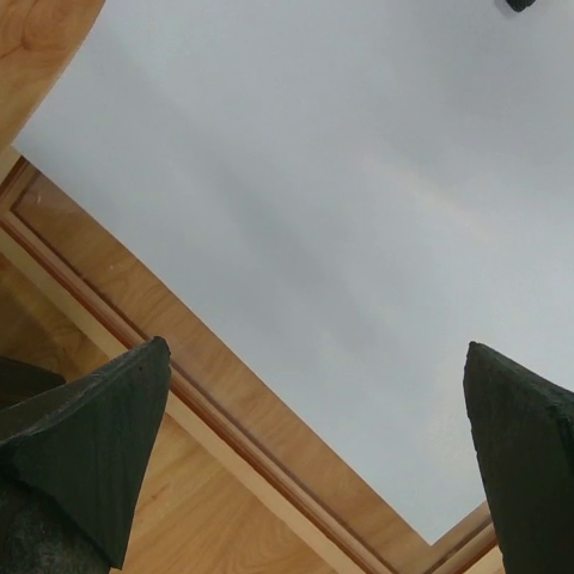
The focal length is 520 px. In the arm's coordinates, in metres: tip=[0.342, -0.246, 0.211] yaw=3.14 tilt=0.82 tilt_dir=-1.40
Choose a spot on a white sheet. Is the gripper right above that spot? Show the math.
White sheet: pixel (403, 178)
Where the gripper would land: (369, 294)
Offset right in the image ≈ 0.020 m
Offset up in the image ≈ 0.075 m
Image right, in the arm's axes = (cos(yaw), sin(yaw)) = (cos(3.14), sin(3.14)) = (-1.000, 0.002)
Image up, in the arm's axes = (-sin(yaw), cos(yaw)) = (-0.002, -1.000)
Move = offset right × image right + offset up × image up = 0.020 × (-1.000, 0.002) + 0.075 × (-0.002, -1.000) = (-0.020, -0.075) m
New position = tip + move = (0.342, -0.246) + (-0.020, -0.075) = (0.322, -0.321) m
Length of the move = √((-0.020)² + (-0.075)²) = 0.078 m
Lined up (within 0.02 m)? 0.078 ≥ 0.02, so no
